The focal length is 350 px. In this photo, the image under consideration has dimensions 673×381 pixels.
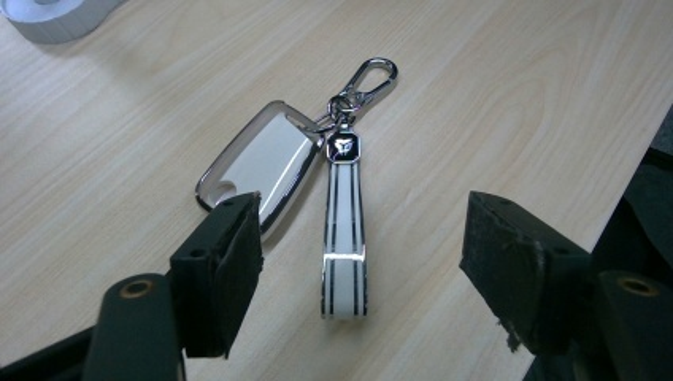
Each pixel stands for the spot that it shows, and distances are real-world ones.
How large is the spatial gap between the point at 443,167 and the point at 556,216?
0.185ft

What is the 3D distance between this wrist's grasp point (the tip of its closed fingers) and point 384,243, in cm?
4.9

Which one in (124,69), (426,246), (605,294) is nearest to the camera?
(605,294)

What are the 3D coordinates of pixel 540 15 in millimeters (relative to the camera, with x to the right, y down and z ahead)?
(129, -111, 216)

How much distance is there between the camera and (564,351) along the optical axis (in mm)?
70

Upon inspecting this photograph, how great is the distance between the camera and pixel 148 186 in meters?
0.17

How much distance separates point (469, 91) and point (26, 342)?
0.790 feet

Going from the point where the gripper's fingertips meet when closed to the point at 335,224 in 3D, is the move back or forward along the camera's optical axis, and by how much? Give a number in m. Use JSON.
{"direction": "forward", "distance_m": 0.035}

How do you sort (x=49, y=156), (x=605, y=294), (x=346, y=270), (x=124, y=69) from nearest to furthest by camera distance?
1. (x=605, y=294)
2. (x=346, y=270)
3. (x=49, y=156)
4. (x=124, y=69)

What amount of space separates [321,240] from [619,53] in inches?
8.16

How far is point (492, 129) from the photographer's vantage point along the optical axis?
182 millimetres

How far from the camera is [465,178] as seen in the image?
0.17 metres

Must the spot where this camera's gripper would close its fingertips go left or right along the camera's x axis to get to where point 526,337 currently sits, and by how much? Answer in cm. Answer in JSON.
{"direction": "right", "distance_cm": 3.1}

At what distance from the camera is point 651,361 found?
4.8 cm

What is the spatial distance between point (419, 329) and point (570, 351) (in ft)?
0.26

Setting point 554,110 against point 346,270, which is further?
point 554,110

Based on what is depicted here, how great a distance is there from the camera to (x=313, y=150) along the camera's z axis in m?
0.17

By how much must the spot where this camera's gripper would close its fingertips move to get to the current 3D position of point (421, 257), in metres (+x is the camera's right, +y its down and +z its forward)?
(0.028, 0.023, 0.041)

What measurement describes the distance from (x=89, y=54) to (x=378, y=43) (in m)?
0.18

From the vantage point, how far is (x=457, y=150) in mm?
177

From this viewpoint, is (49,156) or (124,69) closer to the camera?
(49,156)

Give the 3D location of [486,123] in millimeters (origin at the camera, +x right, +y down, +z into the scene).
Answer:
(80, -36, 183)

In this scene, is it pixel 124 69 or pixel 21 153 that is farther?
pixel 124 69

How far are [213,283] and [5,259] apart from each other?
15.6 centimetres

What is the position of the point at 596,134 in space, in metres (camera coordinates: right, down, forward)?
(0.136, -0.030, 0.179)

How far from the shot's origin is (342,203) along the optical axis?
6.09 inches

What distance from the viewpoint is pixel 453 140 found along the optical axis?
0.18m
